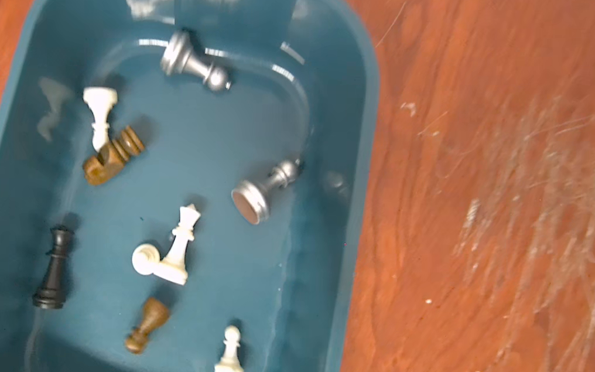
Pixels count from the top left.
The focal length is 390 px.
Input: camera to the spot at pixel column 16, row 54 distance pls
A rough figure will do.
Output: 16 centimeters.
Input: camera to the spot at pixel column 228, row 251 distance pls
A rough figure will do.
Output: 23 centimeters.
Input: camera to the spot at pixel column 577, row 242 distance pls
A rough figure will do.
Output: 27 centimeters.
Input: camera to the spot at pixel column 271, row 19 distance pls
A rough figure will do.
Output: 21 centimeters.
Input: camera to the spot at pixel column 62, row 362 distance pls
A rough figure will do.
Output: 20 centimeters.
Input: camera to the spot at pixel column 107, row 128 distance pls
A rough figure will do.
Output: 21 centimeters.
